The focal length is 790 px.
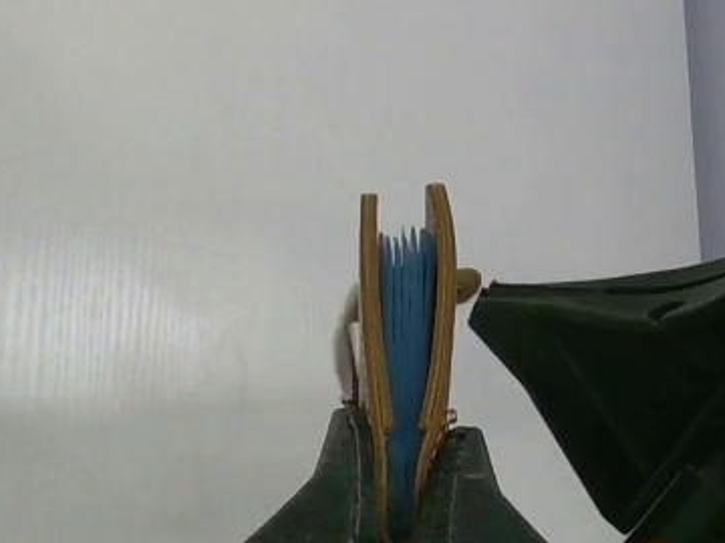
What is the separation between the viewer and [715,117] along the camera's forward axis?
0.829 m

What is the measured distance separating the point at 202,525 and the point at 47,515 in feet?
0.240

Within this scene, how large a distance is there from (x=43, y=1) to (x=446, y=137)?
26.2 centimetres

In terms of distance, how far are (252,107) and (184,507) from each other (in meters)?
0.214

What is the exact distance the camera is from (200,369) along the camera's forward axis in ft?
1.313

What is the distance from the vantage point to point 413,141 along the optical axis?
1.732ft

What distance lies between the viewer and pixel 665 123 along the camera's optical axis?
0.779 m

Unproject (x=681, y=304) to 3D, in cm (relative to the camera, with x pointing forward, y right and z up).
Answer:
(17.2, 7.2, -0.7)

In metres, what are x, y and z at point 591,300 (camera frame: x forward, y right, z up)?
(0.201, 0.060, -0.008)

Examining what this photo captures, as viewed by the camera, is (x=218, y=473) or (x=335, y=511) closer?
(x=335, y=511)

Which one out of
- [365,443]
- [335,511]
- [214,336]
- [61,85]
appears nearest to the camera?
[335,511]

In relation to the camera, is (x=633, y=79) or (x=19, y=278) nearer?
(x=19, y=278)

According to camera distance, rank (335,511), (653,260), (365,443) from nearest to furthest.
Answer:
(335,511), (365,443), (653,260)

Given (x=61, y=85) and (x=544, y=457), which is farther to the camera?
(x=544, y=457)

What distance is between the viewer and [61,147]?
375 millimetres

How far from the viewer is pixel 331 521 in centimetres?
9.2

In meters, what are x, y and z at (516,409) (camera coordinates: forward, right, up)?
(0.556, 0.111, -0.100)

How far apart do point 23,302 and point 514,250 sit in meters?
0.345

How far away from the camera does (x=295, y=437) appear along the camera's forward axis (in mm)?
429

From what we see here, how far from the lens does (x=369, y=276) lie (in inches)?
5.70

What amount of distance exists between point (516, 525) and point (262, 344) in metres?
0.343

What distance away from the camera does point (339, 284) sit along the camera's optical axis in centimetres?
46.6

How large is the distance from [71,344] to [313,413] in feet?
0.442
